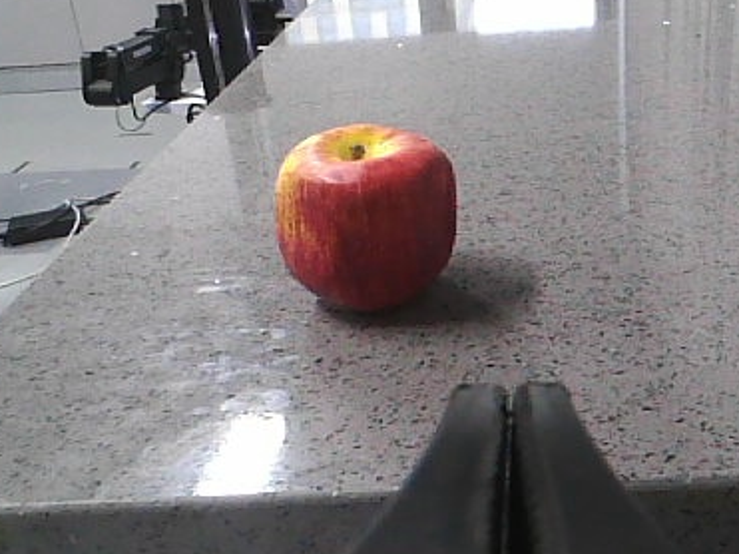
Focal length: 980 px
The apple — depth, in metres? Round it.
Approximately 0.36 m.

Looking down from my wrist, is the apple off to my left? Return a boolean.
True

